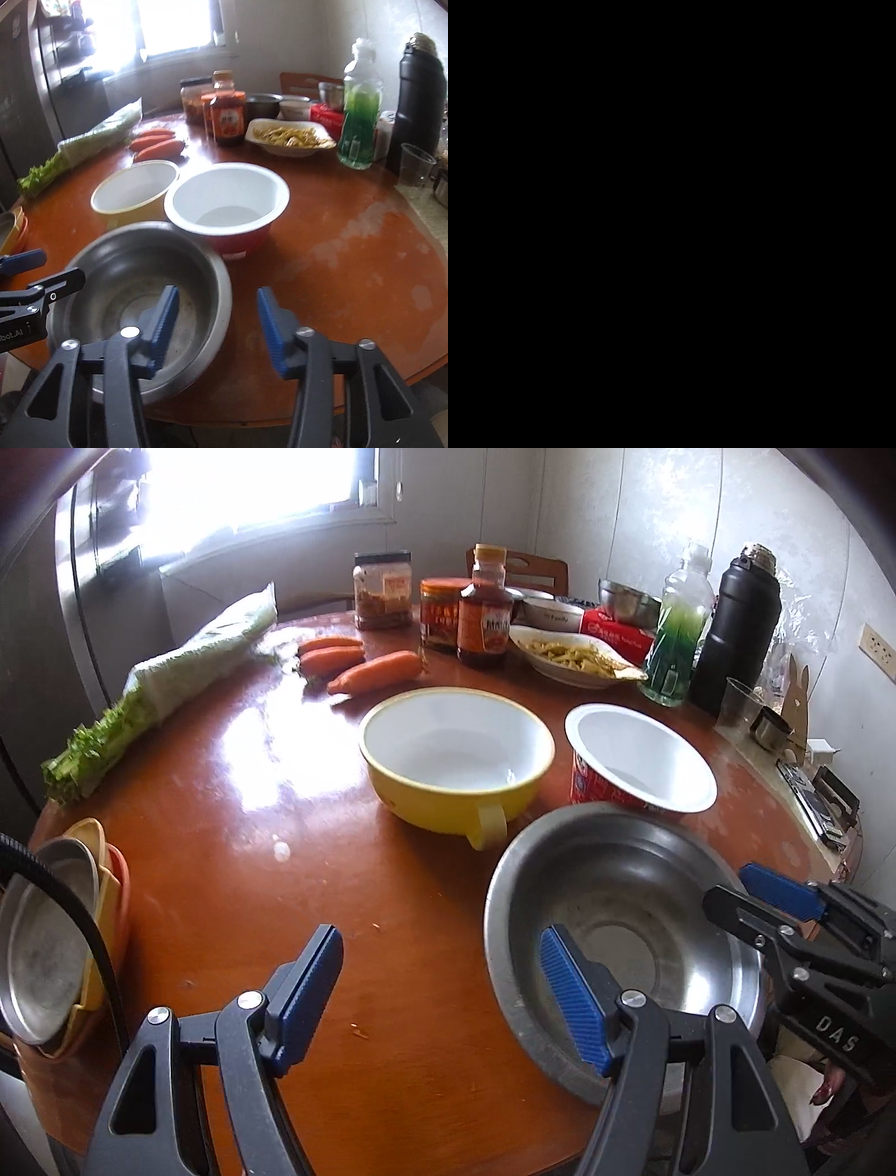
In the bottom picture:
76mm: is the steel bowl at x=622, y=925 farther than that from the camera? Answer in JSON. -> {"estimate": true}
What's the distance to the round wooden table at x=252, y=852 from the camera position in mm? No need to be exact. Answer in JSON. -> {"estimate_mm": 186}
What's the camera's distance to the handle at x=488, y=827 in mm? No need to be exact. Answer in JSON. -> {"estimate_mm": 159}
